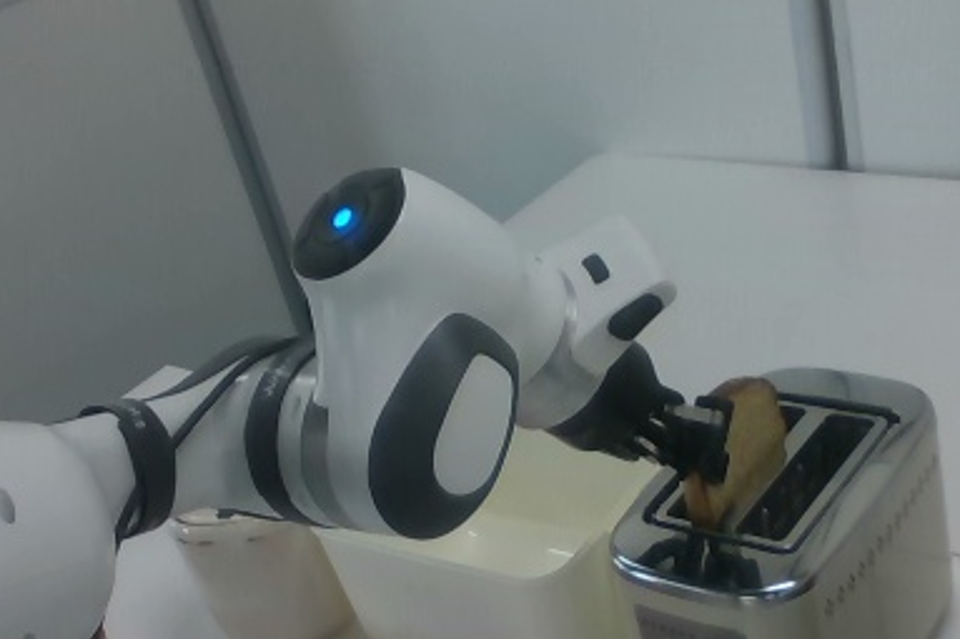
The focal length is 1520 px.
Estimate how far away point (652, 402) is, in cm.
88.9
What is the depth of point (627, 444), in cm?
94.6
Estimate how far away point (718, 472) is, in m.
0.990
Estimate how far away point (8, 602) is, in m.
0.557
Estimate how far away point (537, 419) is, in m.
0.845
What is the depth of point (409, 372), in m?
0.731
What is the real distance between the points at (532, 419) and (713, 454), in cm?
14.3
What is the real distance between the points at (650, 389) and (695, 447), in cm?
8.4
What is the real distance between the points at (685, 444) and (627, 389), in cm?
9.4
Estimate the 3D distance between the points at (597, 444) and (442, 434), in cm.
17.9
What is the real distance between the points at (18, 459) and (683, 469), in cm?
50.7
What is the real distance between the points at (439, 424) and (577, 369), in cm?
12.4
